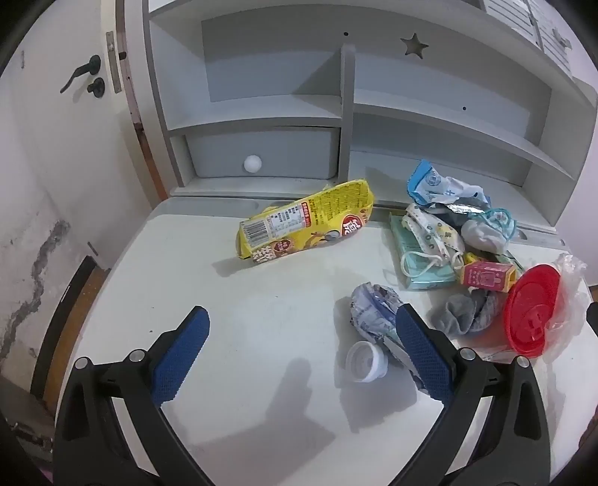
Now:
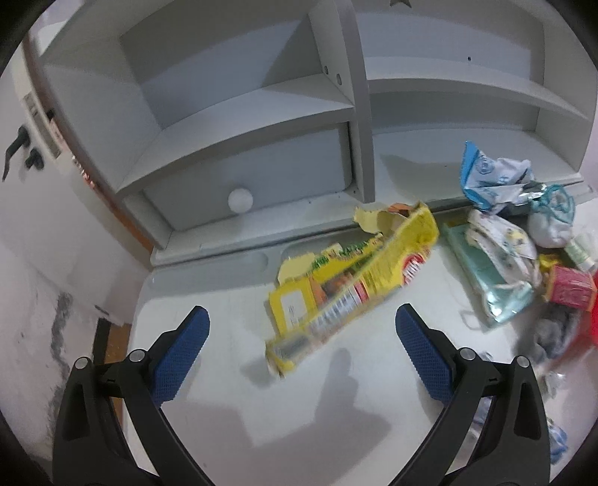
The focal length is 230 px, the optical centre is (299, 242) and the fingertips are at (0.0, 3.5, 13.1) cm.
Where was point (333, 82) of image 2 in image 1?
[339, 102]
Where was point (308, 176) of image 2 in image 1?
[303, 161]
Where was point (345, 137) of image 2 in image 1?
[335, 142]
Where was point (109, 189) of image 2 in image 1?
[164, 126]
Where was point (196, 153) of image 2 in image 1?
[230, 121]
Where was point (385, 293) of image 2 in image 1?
[326, 230]
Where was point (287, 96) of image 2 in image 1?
[304, 103]
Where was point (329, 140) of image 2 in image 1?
[323, 140]
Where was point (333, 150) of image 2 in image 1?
[324, 147]
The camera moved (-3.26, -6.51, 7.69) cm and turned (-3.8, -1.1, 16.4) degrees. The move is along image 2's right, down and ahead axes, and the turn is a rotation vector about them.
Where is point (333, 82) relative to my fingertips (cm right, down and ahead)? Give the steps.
In image 1: (339, 102)
Lens distortion: too large to triangulate
Depth ~ 19.1 cm
Right of the camera ~ 3.5 cm
Down from the camera ~ -16.3 cm
Offset = (right, down, depth) - fingertips = (3.5, -16.3, 19.1) - (0.0, 3.5, 13.1) = (3.5, -19.8, 6.0) cm
Between the fingers? no
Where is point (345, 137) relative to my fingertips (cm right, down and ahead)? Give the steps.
In image 1: (335, 142)
Lens distortion: too large to triangulate
Depth ~ 17.9 cm
Right of the camera ~ 3.9 cm
Down from the camera ~ -8.9 cm
Offset = (right, down, depth) - fingertips = (3.9, -8.9, 17.9) - (0.0, 3.5, 13.1) = (3.9, -12.4, 4.8) cm
Between the fingers? no
